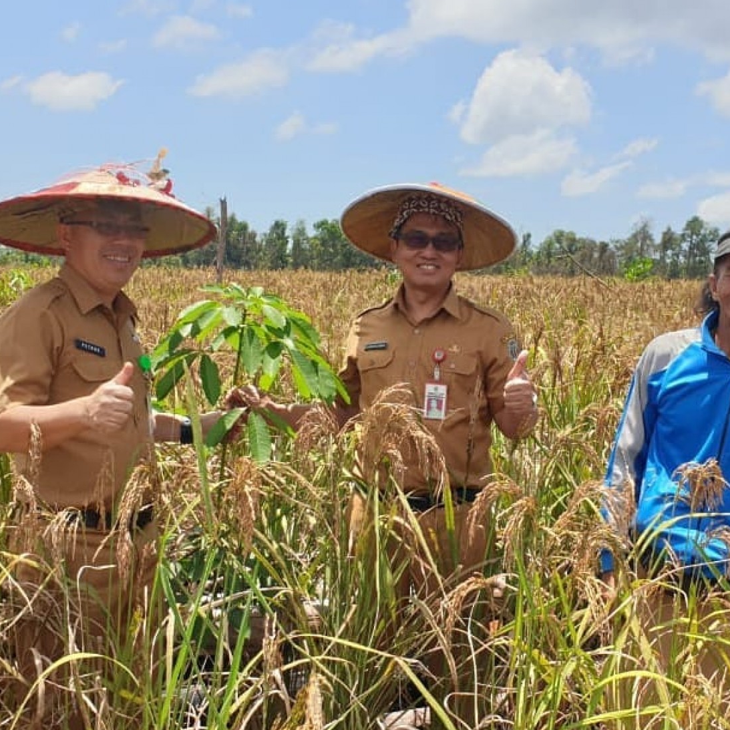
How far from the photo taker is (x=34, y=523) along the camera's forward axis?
142cm

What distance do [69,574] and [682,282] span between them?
11.5 metres

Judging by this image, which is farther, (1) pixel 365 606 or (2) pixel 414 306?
(2) pixel 414 306

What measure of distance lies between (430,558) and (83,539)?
789 mm

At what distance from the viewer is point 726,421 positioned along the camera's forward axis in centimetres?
219

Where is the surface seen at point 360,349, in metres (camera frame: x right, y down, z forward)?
(-0.01, -0.05, 2.63)

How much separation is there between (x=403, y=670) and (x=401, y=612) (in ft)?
0.64

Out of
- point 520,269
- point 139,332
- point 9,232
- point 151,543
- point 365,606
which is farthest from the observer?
point 520,269

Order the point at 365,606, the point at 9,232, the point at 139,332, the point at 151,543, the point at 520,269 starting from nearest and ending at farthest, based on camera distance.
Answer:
the point at 151,543 < the point at 365,606 < the point at 9,232 < the point at 139,332 < the point at 520,269

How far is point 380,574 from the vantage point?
76.3 inches

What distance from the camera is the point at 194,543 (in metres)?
2.53

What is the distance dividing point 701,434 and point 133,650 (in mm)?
1535

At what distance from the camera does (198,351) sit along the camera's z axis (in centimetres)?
214

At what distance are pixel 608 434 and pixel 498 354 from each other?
0.81 meters

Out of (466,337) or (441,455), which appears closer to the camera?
(441,455)

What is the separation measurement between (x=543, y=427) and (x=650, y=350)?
0.88 m

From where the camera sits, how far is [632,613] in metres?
1.55

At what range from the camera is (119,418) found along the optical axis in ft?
5.59

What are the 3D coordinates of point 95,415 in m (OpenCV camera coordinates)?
(-0.55, 0.10, 1.71)

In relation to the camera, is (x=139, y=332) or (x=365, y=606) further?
(x=139, y=332)

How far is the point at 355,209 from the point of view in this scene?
2794 millimetres

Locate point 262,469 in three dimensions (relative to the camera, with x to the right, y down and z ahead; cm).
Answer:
(-22, 22, 178)

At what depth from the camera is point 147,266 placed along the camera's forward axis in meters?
18.2
